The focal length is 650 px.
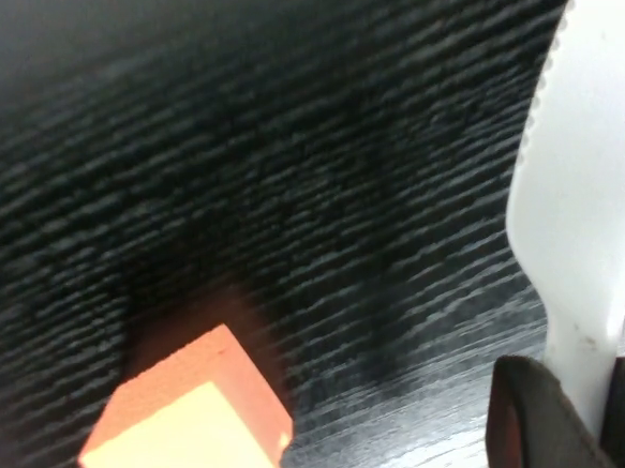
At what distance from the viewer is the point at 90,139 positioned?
0.609 feet

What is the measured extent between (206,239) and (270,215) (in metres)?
0.020

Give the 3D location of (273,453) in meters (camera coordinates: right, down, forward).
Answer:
(-0.010, 0.056, 0.165)

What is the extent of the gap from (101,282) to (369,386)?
0.087m

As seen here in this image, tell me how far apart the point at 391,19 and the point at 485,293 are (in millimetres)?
84

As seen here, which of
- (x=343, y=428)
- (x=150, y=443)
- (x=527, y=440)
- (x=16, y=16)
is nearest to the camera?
(x=527, y=440)

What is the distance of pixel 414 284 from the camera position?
0.196 m

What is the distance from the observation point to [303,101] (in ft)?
0.606

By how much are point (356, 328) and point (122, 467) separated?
7.7 cm

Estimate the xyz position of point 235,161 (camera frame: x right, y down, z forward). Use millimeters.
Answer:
(-22, -21, 187)

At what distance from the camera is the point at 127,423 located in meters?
0.162

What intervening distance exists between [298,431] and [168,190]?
8.5 centimetres

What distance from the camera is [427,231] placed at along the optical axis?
19.1 cm

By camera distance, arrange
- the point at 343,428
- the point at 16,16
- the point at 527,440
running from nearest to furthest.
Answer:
the point at 527,440
the point at 16,16
the point at 343,428

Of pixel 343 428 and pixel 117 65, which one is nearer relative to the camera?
pixel 117 65

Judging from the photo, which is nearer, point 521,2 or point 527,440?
point 527,440

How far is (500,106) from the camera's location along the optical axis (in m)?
0.184

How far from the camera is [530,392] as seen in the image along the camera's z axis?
96 millimetres

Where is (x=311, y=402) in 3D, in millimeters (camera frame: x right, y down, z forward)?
(0, 53, 203)

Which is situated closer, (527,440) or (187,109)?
(527,440)

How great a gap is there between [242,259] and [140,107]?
5.2 cm

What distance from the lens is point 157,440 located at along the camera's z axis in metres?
0.157

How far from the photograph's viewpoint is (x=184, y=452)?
15.8 cm
